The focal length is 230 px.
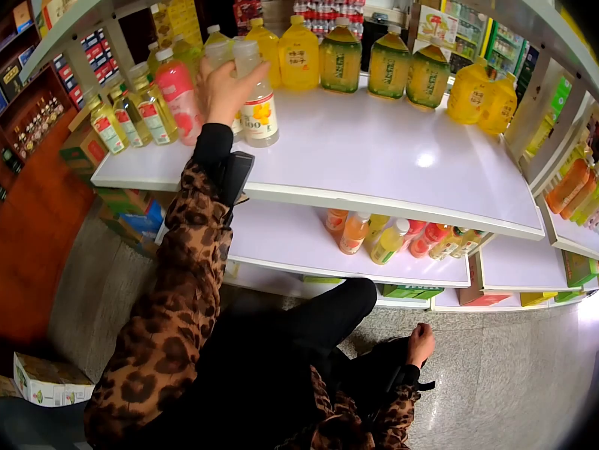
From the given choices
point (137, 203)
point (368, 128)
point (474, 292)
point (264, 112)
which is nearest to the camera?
point (264, 112)

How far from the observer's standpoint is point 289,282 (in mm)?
1008

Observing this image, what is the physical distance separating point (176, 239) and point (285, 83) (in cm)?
48.5

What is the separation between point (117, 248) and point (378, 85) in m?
1.63

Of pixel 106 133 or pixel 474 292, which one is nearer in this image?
pixel 106 133

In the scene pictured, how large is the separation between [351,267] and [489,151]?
1.756 feet

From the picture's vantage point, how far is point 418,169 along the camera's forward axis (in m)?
0.40

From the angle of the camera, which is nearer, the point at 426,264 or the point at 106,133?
the point at 106,133

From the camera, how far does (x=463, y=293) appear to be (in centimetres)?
93.2

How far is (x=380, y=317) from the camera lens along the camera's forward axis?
39.43 inches

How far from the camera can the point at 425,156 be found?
41.2cm

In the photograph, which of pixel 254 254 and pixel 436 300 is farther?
pixel 436 300

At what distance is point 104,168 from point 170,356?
1.718 ft

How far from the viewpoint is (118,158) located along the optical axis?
42.5 centimetres

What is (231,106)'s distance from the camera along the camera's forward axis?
0.28 meters

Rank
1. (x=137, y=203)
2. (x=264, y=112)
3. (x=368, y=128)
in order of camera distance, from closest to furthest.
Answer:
1. (x=264, y=112)
2. (x=368, y=128)
3. (x=137, y=203)

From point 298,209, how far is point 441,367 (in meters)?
1.11

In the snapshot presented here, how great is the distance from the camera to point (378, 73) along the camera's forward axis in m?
0.45

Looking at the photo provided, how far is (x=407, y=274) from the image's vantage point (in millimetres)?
713

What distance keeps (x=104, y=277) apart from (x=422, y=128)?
177.9 cm

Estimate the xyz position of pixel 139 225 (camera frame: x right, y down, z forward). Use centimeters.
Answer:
(-74.5, 0.2, 88.4)

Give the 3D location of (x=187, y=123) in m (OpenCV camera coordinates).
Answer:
(-0.217, -0.199, 0.382)

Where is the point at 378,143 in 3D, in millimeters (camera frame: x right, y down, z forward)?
(163, -165, 428)
